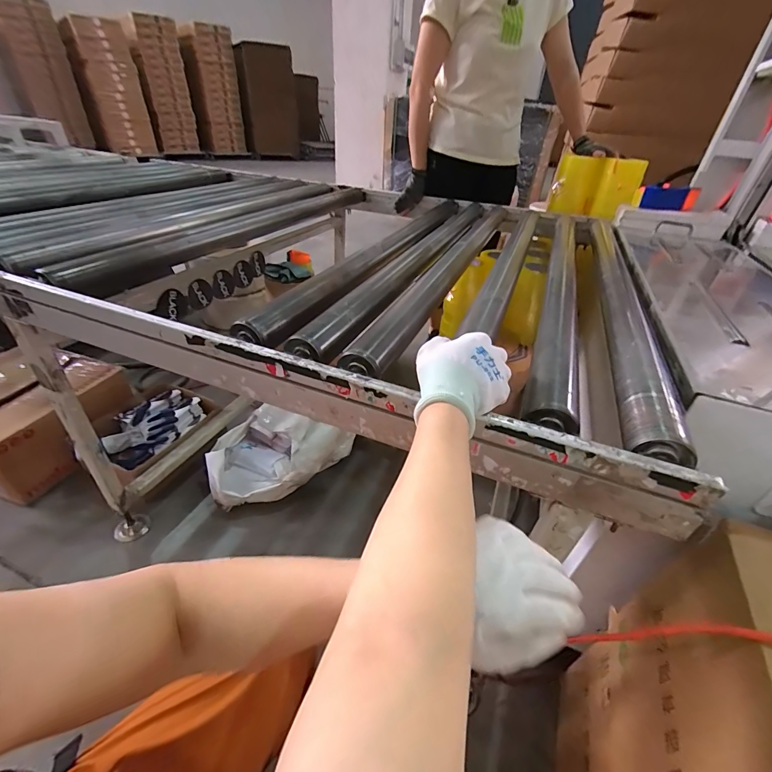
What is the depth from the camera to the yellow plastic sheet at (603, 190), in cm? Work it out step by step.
Edge pixels: (554, 174), (640, 186)
Actual span parallel to the image plane ≈ 28.8 cm
Span in the image = √((640 - 554)² + (186 - 174)²) = 87 px
Focal length ≈ 370 px
Depth = focal length · actual span / span in the image = 370 · 28.8 / 87 = 122.5 cm
